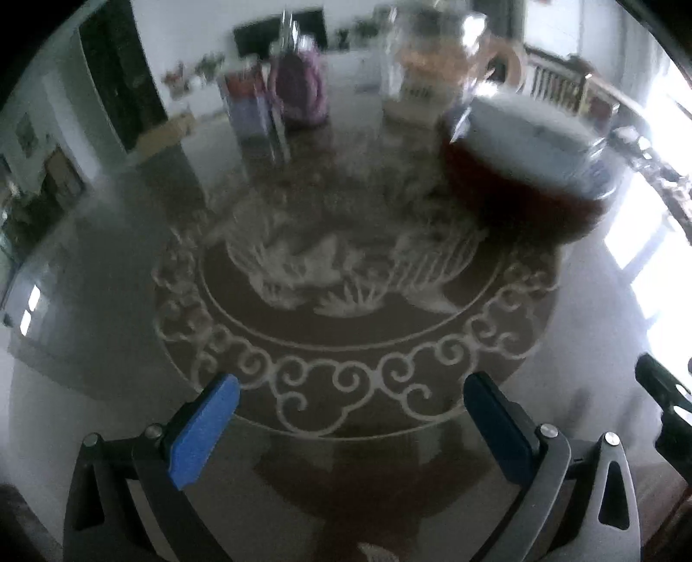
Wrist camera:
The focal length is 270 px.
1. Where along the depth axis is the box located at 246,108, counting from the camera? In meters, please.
around 0.270m
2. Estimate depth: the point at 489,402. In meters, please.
around 0.085m
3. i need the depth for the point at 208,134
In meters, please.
around 0.379m
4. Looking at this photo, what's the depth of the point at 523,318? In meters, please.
around 0.143m
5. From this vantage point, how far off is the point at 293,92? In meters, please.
around 0.262m
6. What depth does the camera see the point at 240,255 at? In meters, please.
around 0.191m
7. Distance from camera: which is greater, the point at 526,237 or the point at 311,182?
the point at 311,182
